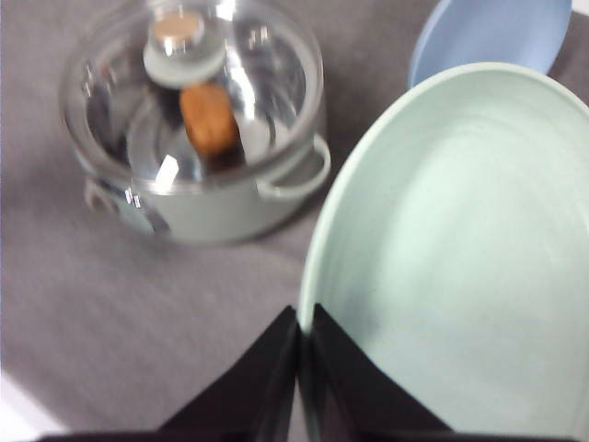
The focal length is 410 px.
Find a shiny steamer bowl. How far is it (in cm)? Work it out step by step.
Pixel: (150, 181)
Endpoints: (68, 130), (324, 108)
Apparent span = sqrt((324 - 68)^2 + (130 - 108)^2) = 257 px
Physical span: about 22.6 cm
Depth = focal length * physical span / apparent span = 410 * 22.6 / 257 = 36.1 cm
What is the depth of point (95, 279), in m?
0.446
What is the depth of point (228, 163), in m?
0.448
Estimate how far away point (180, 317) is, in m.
0.425
